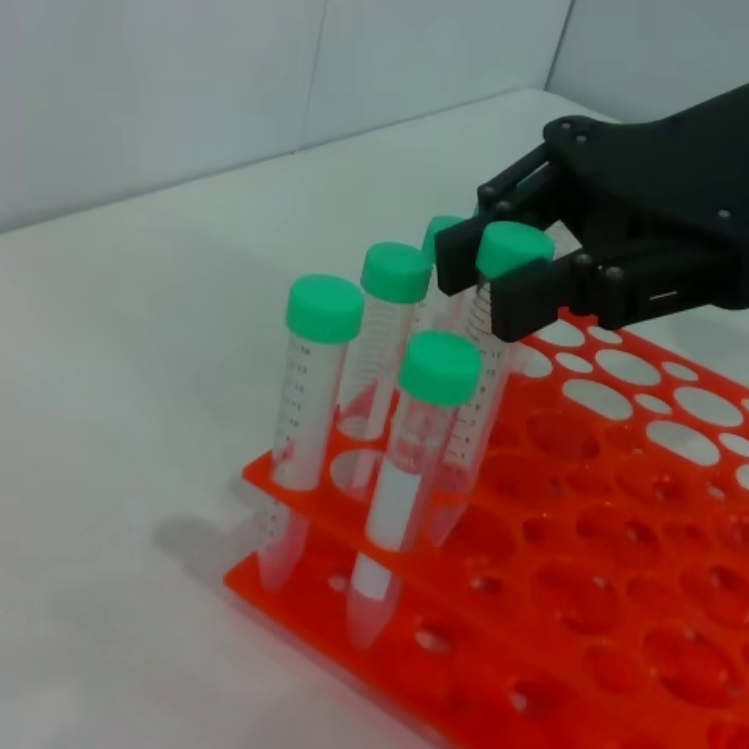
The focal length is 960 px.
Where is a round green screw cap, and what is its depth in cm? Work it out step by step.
Location: (324, 302)
Edges: (286, 309), (362, 309)
Apparent size = 362 - 286 = 76 px
Physical size ~ 2.0 cm
Distance = focal length * physical size / apparent size = 960 * 2.0 / 76 = 25.3 cm
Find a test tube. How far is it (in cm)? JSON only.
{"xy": [441, 370], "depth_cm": 23.9}
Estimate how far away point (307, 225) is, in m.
0.543
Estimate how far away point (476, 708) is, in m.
0.283
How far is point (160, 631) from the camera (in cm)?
28.5
